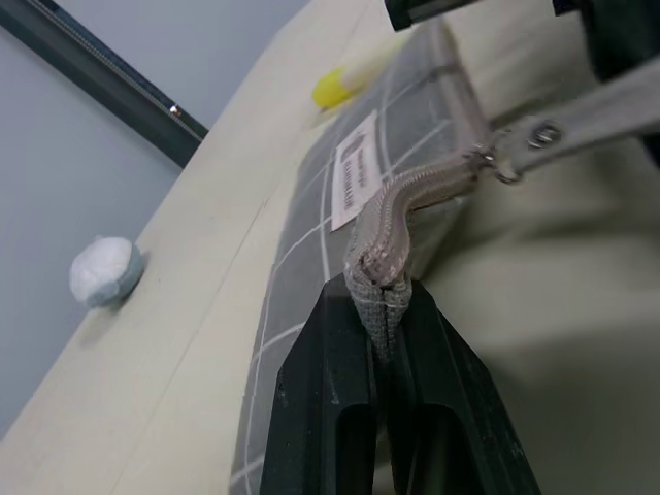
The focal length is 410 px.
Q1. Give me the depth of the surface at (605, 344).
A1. About 3.5 in.

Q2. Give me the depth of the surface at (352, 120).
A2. About 7.9 in.

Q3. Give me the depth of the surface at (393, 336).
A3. About 2.8 in.

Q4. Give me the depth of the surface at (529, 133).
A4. About 3.4 in.

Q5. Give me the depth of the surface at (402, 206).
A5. About 3.2 in.

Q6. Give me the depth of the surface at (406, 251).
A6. About 2.9 in.

